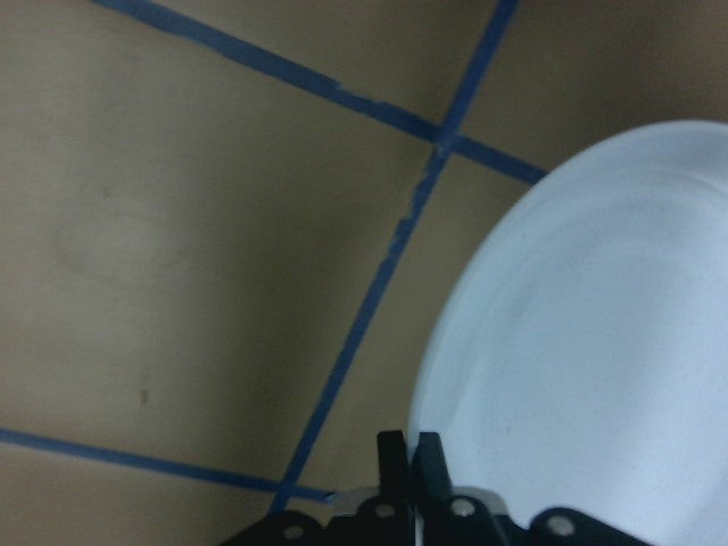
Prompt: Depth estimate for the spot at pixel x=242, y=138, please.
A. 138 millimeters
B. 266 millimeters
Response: B

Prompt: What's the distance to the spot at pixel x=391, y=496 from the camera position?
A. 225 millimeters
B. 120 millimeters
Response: B

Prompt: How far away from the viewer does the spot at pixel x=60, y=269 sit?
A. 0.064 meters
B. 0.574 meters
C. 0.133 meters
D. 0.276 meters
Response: D

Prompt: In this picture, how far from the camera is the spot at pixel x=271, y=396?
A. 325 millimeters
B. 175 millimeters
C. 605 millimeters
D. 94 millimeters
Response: A

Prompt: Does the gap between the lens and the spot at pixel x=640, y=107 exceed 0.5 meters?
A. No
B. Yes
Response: A

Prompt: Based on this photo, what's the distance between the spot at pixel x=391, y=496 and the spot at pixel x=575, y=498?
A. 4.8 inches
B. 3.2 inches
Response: A

